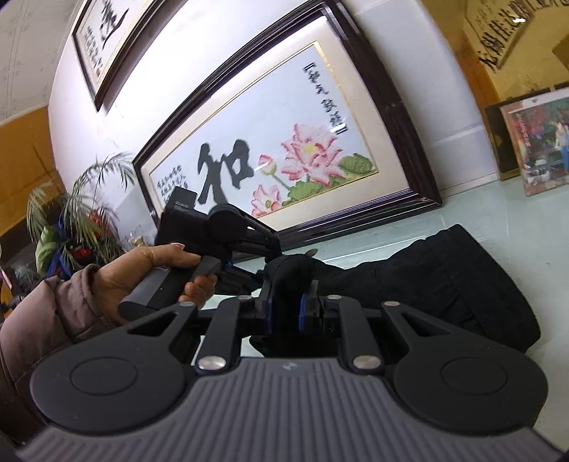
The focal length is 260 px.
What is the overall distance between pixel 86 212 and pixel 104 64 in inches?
26.79

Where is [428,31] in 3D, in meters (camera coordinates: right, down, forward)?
(0.260, -0.363, 0.345)

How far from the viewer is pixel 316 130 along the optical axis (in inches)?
20.01

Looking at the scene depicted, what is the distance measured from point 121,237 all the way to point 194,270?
959 millimetres

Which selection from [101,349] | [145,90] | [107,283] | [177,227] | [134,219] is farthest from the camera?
[134,219]

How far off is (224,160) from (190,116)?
177mm

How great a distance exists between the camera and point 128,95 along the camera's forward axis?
74.7 cm

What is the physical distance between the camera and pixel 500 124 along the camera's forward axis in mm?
333

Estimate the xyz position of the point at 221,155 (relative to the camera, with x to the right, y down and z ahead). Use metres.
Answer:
(-0.179, -0.180, 0.655)

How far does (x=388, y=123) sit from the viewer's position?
1.396 feet

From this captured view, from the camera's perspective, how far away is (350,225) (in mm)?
532

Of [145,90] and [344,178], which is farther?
[145,90]

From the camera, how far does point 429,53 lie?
37.0 centimetres

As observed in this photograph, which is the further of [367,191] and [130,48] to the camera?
[130,48]

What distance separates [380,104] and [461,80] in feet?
0.597

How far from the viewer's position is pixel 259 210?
2.126 feet

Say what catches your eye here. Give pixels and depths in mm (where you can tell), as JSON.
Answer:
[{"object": "pale glass-topped table", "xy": [515, 209]}, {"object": "black garment", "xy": [444, 280]}, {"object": "potted plant", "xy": [78, 213], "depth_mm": 916}]

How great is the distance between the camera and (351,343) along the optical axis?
0.065m
